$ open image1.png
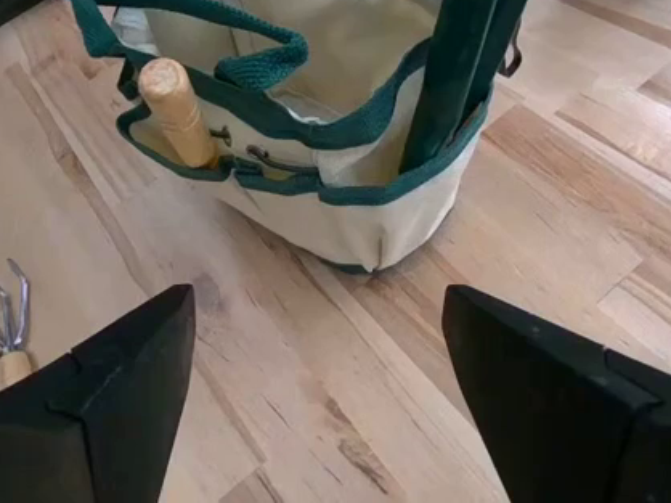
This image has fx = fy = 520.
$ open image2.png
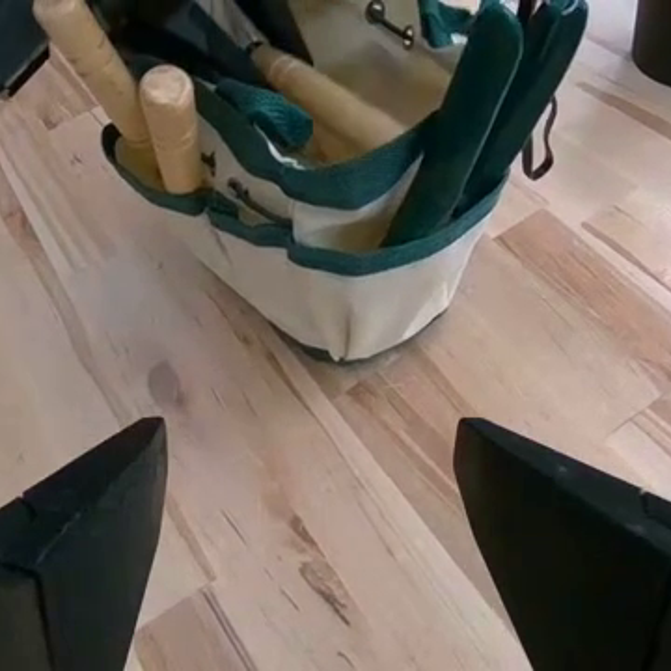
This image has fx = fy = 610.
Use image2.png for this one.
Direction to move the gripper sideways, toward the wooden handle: left.
